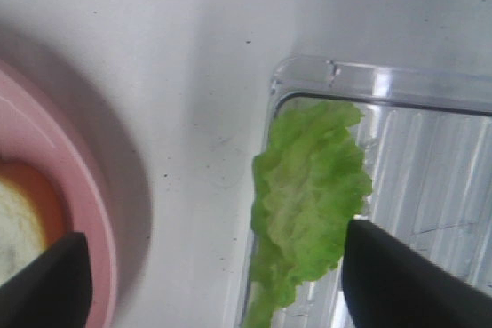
**is the lettuce located at (312, 185) on the left or right of the robot's hand in this shot?
Options: right | left**
right

**If the gripper travels 0.1 metres the way it's pointing, do its fingertips pass the point level with the lettuce located at (312, 185)?
Options: No | Yes**
Yes

